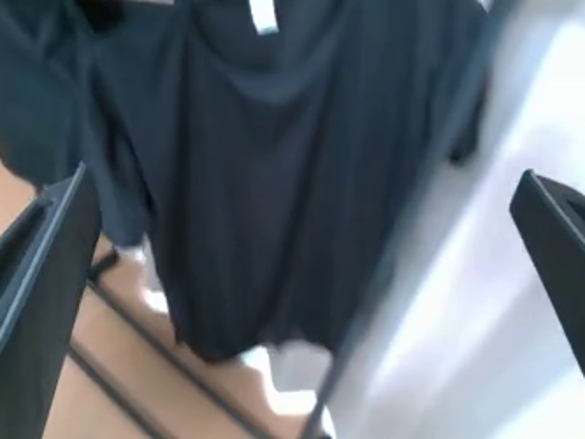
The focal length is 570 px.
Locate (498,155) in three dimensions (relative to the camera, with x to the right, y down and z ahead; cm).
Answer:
(24.6, -7.7, 69.4)

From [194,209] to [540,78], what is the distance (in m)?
0.42

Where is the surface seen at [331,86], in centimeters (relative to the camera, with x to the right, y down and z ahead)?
(4.0, -13.8, 59.6)

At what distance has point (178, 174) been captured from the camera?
66.0 centimetres

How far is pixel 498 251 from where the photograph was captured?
82.0 centimetres

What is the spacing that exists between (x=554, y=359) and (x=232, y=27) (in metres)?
0.61

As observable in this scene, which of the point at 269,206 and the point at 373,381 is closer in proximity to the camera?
the point at 269,206

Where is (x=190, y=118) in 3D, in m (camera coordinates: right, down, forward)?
(-0.113, -0.111, 0.622)

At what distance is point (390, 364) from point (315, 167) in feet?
1.77

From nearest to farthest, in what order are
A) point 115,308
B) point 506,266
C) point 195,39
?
point 195,39 < point 506,266 < point 115,308

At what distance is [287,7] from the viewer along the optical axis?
0.56 meters

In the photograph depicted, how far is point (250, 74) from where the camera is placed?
58.5cm

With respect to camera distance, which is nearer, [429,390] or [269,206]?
[269,206]

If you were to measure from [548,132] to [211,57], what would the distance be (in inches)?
15.16

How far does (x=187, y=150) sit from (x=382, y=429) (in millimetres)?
837

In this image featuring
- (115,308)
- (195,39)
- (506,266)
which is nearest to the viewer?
(195,39)

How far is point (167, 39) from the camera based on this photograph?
56.1 centimetres

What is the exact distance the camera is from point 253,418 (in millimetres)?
1342

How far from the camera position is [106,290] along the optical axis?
1.49 metres

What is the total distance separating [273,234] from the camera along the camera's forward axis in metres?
0.72

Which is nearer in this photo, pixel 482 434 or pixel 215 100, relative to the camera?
pixel 215 100

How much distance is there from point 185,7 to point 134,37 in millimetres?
58

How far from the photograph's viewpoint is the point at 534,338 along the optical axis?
82.1 cm
